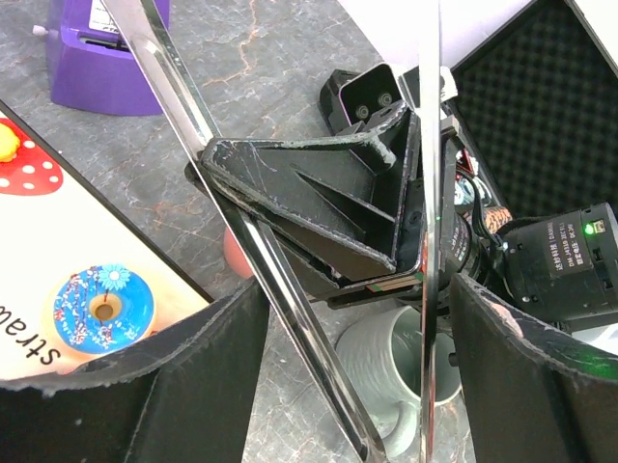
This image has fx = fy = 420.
Prompt: From the wrist camera view, how far is the white strawberry-print tray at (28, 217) from the fingertips? I need it in millimetres. Use a full sentence.
Response: Distance from the claw tips to the white strawberry-print tray is estimated at 302mm.

